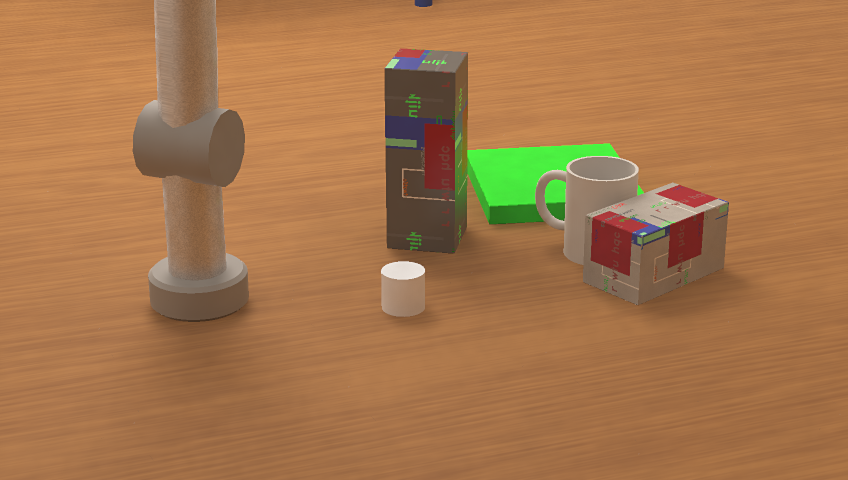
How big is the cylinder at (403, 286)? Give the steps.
Actual size ≈ 5.3 cm
Endpoints: (403, 261), (403, 316)
Size in pixels = 316 − 261 = 55 px
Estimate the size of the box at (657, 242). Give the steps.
Actual size ≈ 15.0 cm
Endpoints: (583, 270), (727, 217)
Size in pixels = √((727 − 583)² + (270 − 217)²) = 153 px
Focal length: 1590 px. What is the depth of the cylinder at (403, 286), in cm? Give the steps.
Depth = focal length × actual size ÷ size in pixels = 1590 × 5.3 ÷ 55 = 153.2 cm
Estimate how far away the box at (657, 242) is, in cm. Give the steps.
Depth = focal length × actual size ÷ size in pixels = 1590 × 15.0 ÷ 153 = 155.9 cm
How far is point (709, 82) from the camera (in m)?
2.128
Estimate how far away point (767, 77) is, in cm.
214.8
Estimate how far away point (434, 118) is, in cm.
155.6
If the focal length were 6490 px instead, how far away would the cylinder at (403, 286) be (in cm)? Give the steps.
Depth = focal length × actual size ÷ size in pixels = 6490 × 5.3 ÷ 55 = 625.4 cm
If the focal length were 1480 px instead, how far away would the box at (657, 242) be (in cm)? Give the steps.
Depth = focal length × actual size ÷ size in pixels = 1480 × 15.0 ÷ 153 = 145.1 cm
